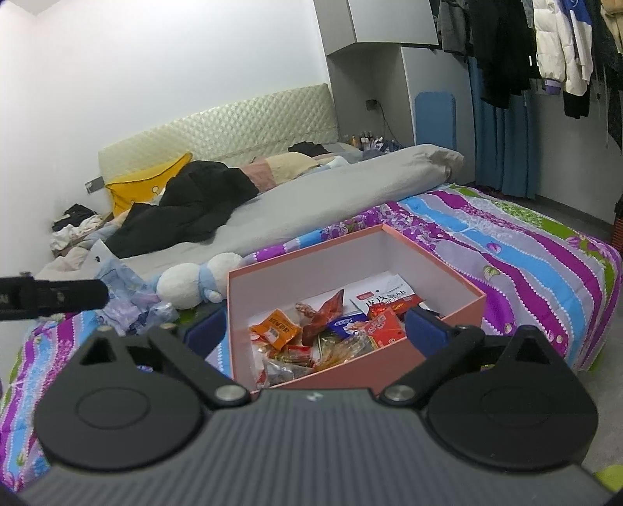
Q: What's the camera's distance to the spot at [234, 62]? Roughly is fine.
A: 180 cm
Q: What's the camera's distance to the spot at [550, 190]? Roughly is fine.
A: 181 cm
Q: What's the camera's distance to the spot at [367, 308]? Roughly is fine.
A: 54 cm
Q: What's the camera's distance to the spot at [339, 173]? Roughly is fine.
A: 114 cm
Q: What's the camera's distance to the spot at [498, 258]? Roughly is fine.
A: 57 cm
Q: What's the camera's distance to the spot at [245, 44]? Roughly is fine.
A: 177 cm
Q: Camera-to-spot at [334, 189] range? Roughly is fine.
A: 101 cm
